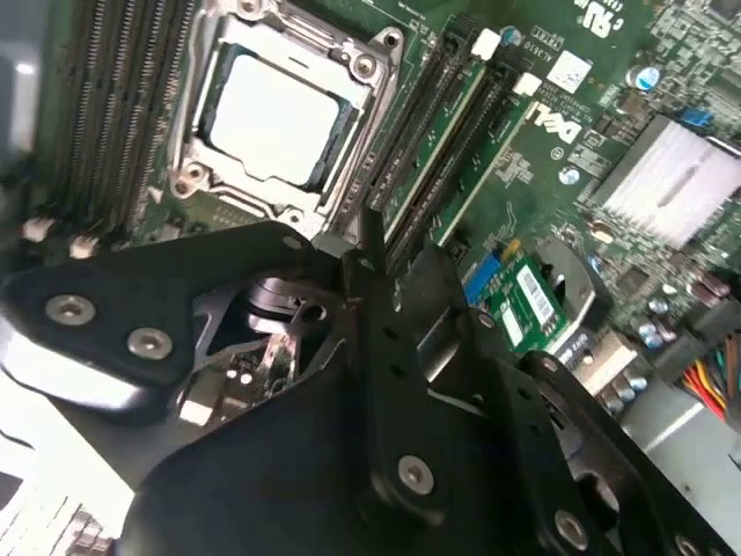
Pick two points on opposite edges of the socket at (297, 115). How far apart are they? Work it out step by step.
True span ≈ 7.3 cm
Endpoints: (194, 84), (371, 138)
Span in the image = √((371 − 194)² + (138 − 84)²) = 185 px
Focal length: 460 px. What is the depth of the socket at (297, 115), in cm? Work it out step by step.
Distance from the camera = focal length × true span ÷ span in the image = 460 × 7.3 ÷ 185 = 18.2 cm
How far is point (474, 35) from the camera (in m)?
0.17
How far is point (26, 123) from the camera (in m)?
0.19
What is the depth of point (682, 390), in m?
0.23
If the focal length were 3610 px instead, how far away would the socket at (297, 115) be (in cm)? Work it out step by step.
Distance from the camera = focal length × true span ÷ span in the image = 3610 × 7.3 ÷ 185 = 142.4 cm
